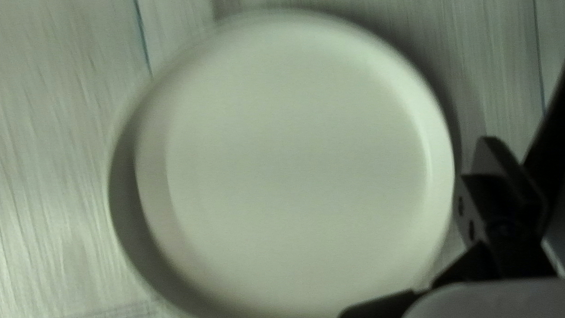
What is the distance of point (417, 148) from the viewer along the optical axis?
369mm

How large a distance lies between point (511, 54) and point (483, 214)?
0.30m

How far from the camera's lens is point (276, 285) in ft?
1.23

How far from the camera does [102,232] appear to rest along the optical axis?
35.9cm

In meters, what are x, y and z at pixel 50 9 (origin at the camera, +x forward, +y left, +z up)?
(0.339, 0.152, 0.099)

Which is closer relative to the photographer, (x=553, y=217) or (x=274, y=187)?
(x=553, y=217)

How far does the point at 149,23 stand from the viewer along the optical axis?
346 millimetres

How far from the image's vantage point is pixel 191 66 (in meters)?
0.34

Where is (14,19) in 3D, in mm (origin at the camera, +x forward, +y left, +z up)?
(338, 174, 91)

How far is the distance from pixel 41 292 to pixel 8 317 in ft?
0.09

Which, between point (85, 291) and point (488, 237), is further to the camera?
point (85, 291)

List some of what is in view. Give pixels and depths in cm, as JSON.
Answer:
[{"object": "plate", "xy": [293, 173], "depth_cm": 36.5}]

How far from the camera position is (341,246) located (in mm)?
376

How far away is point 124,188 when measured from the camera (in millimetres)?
347

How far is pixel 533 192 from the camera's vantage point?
0.12 m

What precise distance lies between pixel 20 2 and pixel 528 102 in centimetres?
38.2

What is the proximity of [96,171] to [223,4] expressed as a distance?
0.15 meters

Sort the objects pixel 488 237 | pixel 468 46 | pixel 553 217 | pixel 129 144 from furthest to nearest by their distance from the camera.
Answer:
1. pixel 468 46
2. pixel 129 144
3. pixel 553 217
4. pixel 488 237
